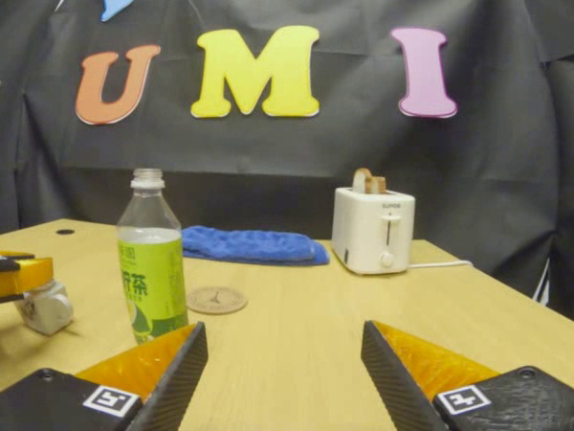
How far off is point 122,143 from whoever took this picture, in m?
I'd estimate 0.854 metres.

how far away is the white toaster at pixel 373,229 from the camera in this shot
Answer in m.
About 0.528 metres from the camera.

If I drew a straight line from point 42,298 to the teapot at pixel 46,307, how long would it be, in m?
Around 0.015 metres.

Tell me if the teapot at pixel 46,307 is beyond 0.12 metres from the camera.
yes

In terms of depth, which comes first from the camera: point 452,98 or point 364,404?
Point 364,404.

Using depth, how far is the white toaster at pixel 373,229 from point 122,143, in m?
Around 0.806 metres.

